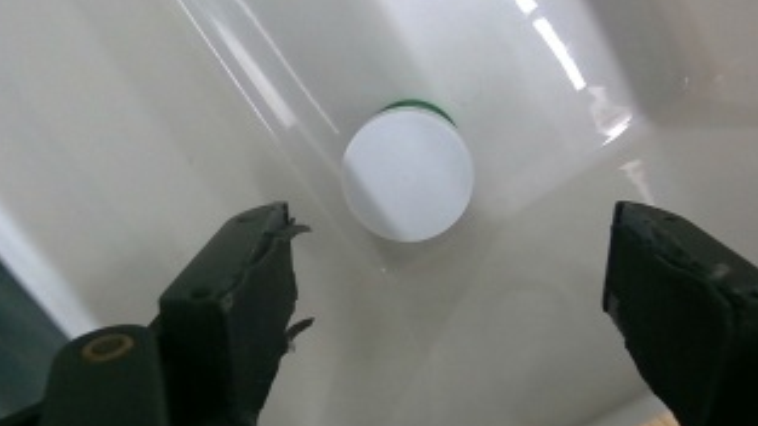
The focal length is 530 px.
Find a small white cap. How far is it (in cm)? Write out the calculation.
Location: (408, 175)
Endpoints: (351, 211), (462, 138)
Apparent size = sqrt((462 - 351)^2 + (211 - 138)^2) = 133 px
Actual size ≈ 4.1 cm
Distance from the camera = focal length * actual size / apparent size = 530 * 4.1 / 133 = 16.3 cm
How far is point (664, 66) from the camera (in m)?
0.197
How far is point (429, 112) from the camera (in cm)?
15.9
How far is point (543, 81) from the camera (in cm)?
20.1
